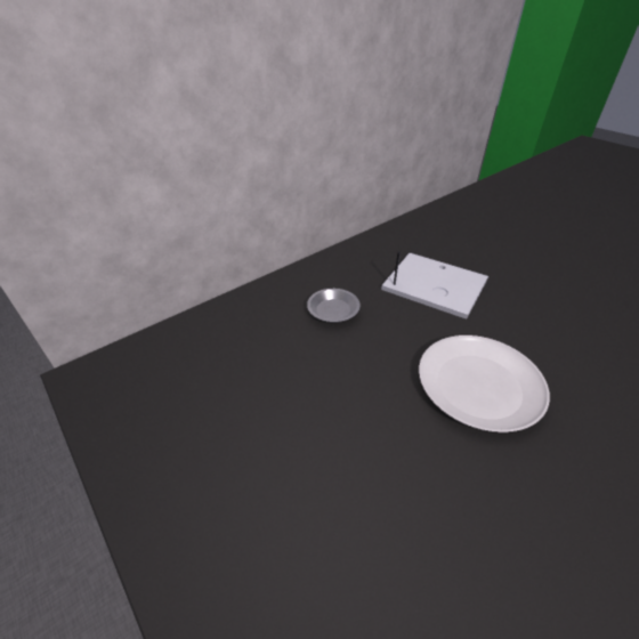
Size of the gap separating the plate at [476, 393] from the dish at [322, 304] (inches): 4.5 inches
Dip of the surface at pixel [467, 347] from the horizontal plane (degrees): 26 deg
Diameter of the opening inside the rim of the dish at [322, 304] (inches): 2.7 inches
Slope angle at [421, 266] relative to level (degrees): 0 deg
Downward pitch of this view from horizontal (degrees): 41 deg
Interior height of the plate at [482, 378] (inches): 0.5 inches
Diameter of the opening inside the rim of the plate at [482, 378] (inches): 5.7 inches
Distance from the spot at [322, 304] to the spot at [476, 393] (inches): 9.9 inches
